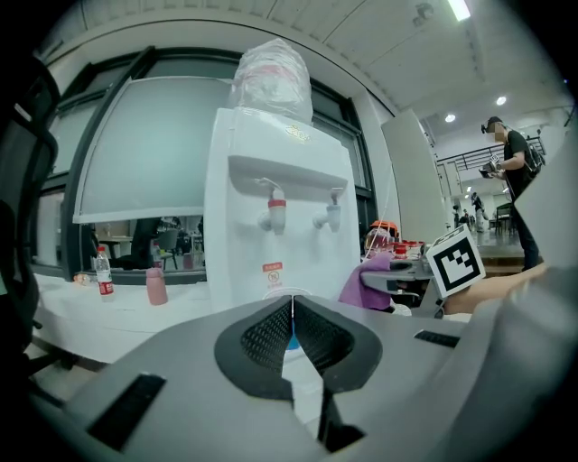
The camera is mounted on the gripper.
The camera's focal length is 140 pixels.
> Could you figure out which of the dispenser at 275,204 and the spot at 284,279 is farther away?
The spot at 284,279.
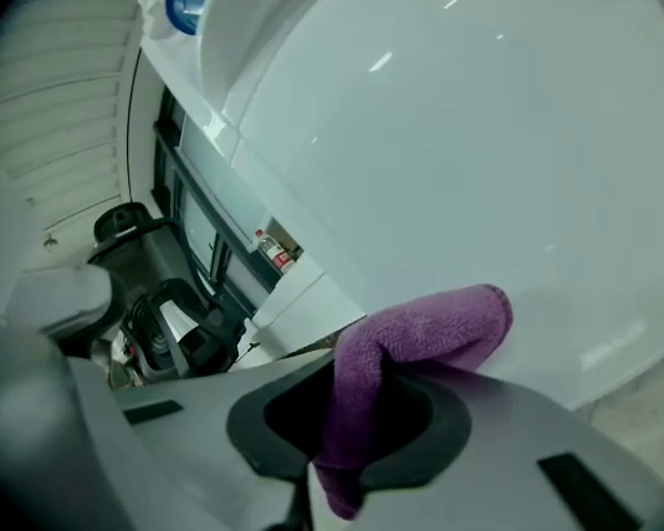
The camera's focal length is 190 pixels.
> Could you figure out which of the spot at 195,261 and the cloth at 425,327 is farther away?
The spot at 195,261.
